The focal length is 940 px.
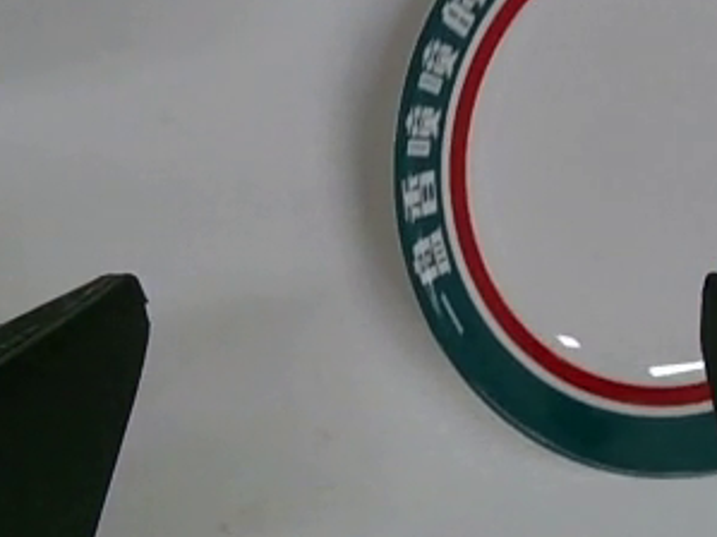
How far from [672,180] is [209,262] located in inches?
5.70

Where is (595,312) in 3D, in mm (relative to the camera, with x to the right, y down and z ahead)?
(76, 14, 296)

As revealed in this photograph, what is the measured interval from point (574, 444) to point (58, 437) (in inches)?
7.58

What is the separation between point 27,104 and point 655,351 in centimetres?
20.3

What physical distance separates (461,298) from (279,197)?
60 millimetres

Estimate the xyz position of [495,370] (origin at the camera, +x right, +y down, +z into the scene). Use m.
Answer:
(0.041, 0.030, 0.278)

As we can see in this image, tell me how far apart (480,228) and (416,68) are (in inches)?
2.23

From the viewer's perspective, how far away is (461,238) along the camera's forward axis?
273mm

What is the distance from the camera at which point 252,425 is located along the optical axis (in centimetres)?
28.8

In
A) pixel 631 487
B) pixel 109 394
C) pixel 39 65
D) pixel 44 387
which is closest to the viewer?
pixel 44 387

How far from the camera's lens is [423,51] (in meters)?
0.25

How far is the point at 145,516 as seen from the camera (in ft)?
0.95

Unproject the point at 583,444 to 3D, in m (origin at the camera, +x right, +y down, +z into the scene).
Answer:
(0.069, 0.054, 0.286)

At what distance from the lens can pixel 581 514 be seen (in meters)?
0.31

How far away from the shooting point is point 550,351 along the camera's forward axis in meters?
0.29

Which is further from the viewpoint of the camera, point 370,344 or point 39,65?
point 370,344

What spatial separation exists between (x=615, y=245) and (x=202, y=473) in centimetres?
14.3

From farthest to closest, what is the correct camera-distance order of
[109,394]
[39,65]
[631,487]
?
[631,487] > [39,65] > [109,394]

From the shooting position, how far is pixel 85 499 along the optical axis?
0.14 m

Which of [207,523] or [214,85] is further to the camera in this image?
[207,523]

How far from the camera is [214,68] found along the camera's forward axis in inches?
10.27

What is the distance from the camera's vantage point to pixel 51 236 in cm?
26.6

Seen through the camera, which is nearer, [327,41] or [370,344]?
[327,41]
